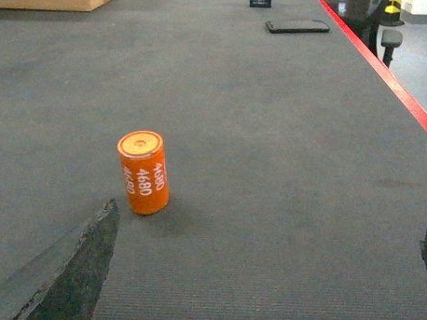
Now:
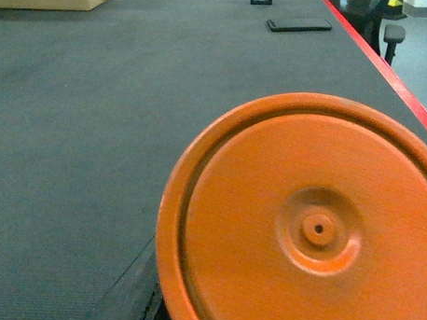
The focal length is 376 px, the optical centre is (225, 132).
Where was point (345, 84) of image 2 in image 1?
[342, 83]
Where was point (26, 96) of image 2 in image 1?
[27, 92]
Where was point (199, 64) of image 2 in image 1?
[198, 63]
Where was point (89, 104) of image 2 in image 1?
[90, 100]
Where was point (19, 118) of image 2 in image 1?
[20, 113]
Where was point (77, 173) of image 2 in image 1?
[78, 165]
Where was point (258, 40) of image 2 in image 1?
[257, 41]
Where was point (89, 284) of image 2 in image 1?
hidden
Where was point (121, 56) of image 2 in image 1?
[121, 55]
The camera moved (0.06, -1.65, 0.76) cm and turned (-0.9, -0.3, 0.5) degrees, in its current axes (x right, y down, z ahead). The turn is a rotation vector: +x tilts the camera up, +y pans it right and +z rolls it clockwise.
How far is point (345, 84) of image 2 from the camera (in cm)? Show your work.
Same point in image 1: (342, 83)
Lens distortion: small
Corrected for the turn = (342, 83) rotated by (0.9, 0.3, -0.5) degrees = (344, 76)
Shift in y = 76 - 84 = -8 px, too small to triangulate
Estimated depth ≈ 72.7 cm
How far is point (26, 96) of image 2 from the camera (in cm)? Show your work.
Same point in image 1: (27, 92)
Lens distortion: small
Corrected for the turn = (27, 92) rotated by (0.9, 0.3, -0.5) degrees = (29, 88)
Shift in y = 88 - 96 = -8 px, too small to triangulate
Estimated depth ≈ 66.1 cm
